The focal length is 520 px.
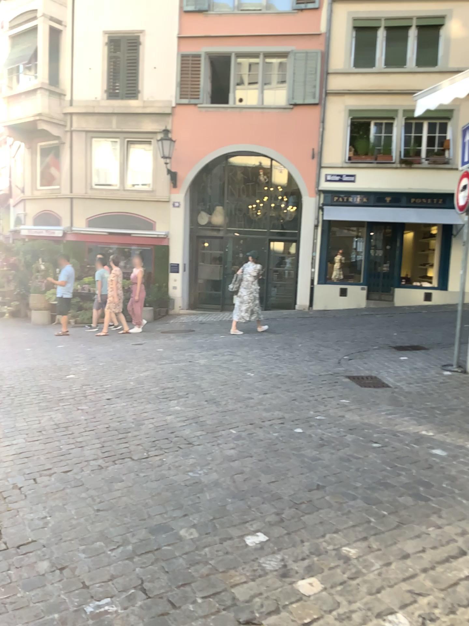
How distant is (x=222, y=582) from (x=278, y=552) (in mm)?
328

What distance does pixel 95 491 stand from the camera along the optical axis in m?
3.08

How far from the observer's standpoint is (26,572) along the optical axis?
2.26 m

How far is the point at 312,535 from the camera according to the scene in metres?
2.50

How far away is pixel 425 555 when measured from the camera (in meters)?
2.31

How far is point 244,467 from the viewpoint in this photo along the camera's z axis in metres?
3.42

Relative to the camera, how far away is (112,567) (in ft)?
7.46

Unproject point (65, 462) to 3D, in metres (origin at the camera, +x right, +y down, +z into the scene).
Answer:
(-1.16, 1.08, 3.57)

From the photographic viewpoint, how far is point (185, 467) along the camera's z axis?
11.3 feet

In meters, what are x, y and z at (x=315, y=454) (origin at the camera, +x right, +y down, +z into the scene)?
(0.58, 1.05, 3.64)

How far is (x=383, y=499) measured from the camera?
2918 millimetres

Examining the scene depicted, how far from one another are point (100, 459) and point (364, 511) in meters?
1.83

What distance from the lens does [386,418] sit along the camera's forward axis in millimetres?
4535

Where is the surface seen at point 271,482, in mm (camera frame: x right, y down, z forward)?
(231, 1077, 3166)

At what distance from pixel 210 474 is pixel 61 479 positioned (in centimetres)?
95
